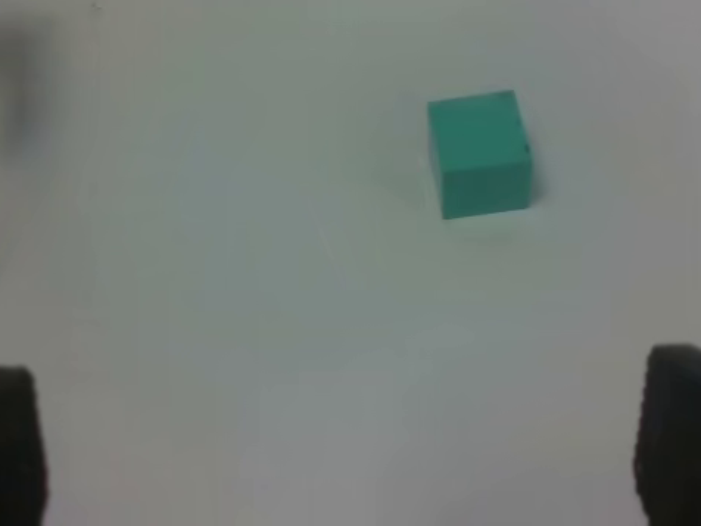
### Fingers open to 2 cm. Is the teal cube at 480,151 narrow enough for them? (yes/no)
no

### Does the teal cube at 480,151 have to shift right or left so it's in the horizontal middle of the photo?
left

